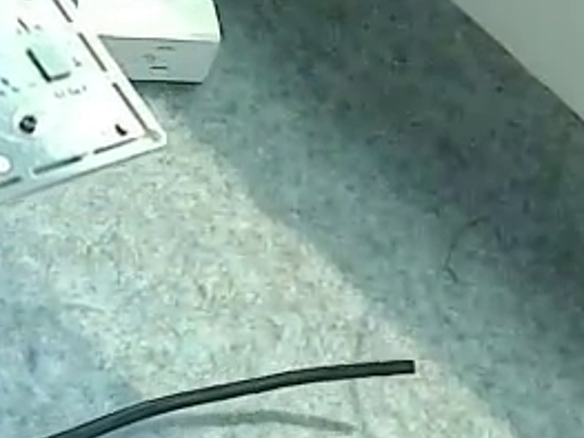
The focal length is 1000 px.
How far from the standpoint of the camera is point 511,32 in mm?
433

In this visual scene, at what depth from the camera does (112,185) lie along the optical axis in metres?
0.35

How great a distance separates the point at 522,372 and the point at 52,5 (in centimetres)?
24.9

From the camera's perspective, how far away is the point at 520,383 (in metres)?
0.37

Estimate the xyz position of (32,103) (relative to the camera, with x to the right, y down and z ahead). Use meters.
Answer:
(-0.042, -0.019, 0.171)

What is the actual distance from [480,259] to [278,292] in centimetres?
8.6

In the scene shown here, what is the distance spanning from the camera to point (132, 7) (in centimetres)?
35.4

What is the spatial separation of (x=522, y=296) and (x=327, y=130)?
3.97 inches

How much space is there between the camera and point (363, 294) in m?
0.37

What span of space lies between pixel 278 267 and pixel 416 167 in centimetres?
7.6

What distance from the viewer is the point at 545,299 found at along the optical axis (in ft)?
1.28

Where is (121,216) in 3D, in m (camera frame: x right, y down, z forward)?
(-0.057, 0.000, 0.350)

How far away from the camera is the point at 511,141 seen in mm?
418

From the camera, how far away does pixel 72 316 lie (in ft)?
1.08

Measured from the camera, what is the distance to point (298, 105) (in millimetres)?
392

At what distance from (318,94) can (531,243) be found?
4.11 inches

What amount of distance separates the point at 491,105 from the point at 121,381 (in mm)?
197

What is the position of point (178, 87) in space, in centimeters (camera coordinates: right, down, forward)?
(-4.1, -4.8, 37.8)
